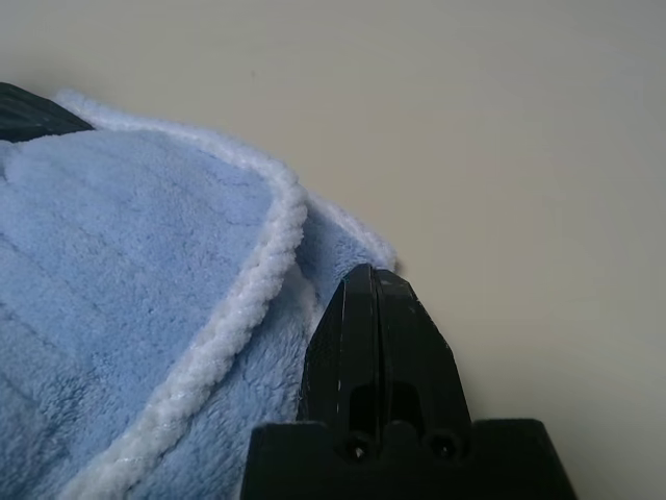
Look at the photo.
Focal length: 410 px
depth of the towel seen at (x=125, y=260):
0.11 m.
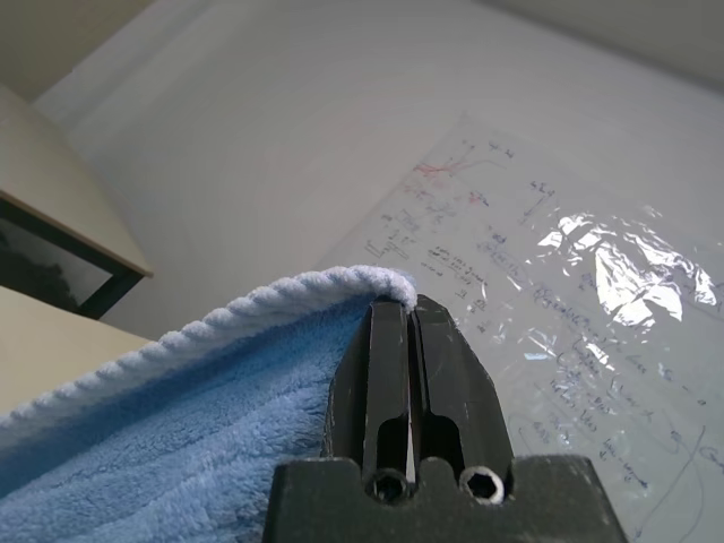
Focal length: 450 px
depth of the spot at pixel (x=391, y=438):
0.08 m.
